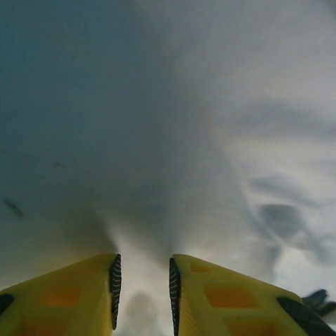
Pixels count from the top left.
Query: How much lateral travel brings the tool tip in line with the white cloth at pixel (253, 105)?
Result: 3.7 cm to the right.
Query: Is the gripper going to be short of the white cloth at pixel (253, 105) even after moving 4 cm in the direction it points?
Result: No.
